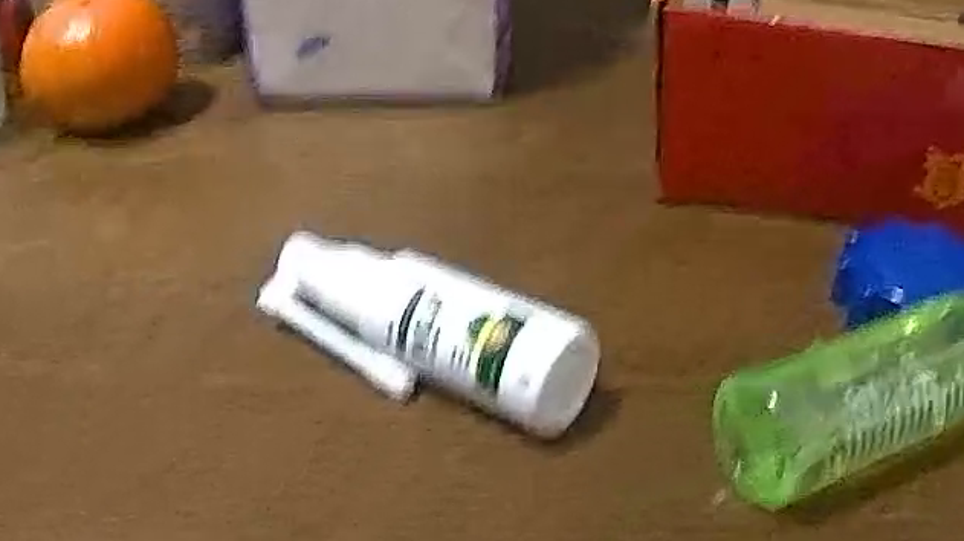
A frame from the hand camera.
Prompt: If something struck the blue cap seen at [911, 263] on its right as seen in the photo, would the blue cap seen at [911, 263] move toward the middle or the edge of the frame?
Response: the middle

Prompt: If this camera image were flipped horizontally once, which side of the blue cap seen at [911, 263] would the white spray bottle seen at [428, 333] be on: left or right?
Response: right

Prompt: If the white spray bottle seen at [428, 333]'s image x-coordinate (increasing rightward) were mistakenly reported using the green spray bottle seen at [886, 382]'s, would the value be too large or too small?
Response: too large

